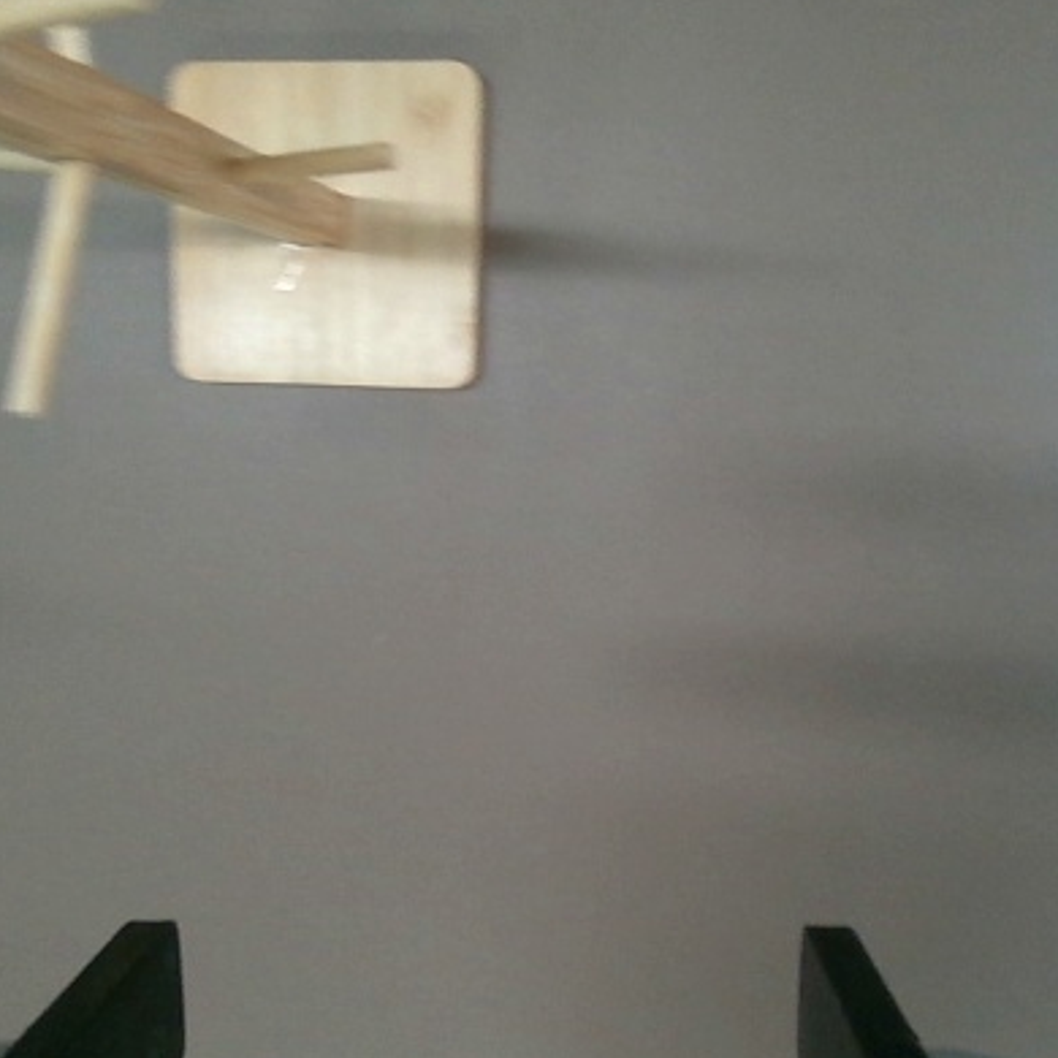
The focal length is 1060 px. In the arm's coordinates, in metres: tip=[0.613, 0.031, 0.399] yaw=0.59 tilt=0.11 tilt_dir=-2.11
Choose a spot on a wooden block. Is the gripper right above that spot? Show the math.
Wooden block: at (375, 313)
Spot straight below the gripper: (614, 596)
Offset right in the image ~ -0.122 m
Offset up in the image ~ 0.152 m
Image right, in the arm's axes = (cos(yaw), sin(yaw)) = (cos(0.59), sin(0.59)) = (0.831, 0.556)
Image up, in the arm's axes = (-sin(yaw), cos(yaw)) = (-0.556, 0.831)
Move = offset right * image right + offset up * image up = -0.122 * (0.831, 0.556) + 0.152 * (-0.556, 0.831) = (-0.186, 0.058) m
Target = tip + move = (0.613, 0.031) + (-0.186, 0.058) = (0.427, 0.089) m
Length of the move = sqrt((-0.186)**2 + 0.058**2) = 0.195 m
Lined up (within 0.02 m)? 0.195 >= 0.02, so no
